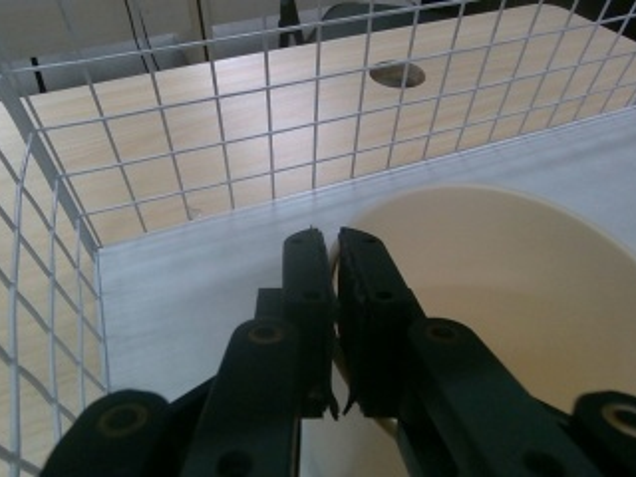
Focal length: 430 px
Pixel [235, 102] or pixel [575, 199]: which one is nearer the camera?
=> Pixel [575, 199], it seems.
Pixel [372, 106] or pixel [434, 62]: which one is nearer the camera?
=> Pixel [372, 106], it seems.
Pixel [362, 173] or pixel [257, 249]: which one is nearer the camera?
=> Pixel [257, 249], it seems.
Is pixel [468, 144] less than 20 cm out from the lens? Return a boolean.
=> false
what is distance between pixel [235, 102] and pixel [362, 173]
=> Roughly 13.6 cm in a straight line.
